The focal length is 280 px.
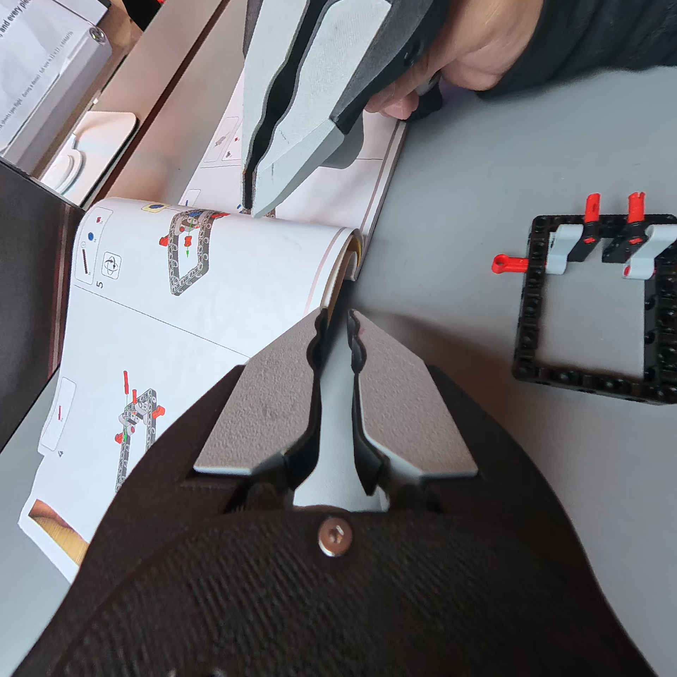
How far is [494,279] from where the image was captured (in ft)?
0.507

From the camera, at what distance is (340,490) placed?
14.7 centimetres

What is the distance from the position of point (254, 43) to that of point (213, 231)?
0.092 meters

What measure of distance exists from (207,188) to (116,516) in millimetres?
272

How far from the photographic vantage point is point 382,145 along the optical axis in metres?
0.204

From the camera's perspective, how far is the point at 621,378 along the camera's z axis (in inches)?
4.64

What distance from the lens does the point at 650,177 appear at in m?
0.144

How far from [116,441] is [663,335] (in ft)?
1.013

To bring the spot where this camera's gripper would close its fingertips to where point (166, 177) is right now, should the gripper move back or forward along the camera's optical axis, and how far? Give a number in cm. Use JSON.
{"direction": "forward", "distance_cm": 14.0}

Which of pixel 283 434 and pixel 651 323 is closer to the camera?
pixel 283 434

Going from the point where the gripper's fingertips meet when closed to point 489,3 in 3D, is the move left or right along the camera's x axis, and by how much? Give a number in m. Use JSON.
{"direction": "right", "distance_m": 0.064}

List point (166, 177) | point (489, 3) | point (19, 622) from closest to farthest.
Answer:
point (489, 3) < point (19, 622) < point (166, 177)

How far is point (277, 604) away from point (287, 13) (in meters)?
0.196

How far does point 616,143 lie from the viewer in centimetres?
15.5

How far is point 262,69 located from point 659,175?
20.2 centimetres

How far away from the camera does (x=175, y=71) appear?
36.3 cm

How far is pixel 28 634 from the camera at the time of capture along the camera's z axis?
0.587 feet

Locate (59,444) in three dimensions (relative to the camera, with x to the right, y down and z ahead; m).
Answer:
(-0.212, 0.080, 0.216)

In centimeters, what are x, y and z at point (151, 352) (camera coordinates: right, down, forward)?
(-12.7, 0.9, 19.2)

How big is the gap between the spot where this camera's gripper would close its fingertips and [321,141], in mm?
78

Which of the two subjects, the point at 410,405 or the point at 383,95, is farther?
the point at 383,95

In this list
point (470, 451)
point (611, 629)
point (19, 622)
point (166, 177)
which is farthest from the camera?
point (166, 177)

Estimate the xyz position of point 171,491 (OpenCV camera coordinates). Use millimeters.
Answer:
(-35, 32, 60)

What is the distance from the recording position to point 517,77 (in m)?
0.163

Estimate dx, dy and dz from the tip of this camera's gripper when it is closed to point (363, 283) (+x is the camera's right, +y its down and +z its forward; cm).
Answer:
(1.6, -2.0, 2.8)

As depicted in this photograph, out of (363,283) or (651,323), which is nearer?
(651,323)
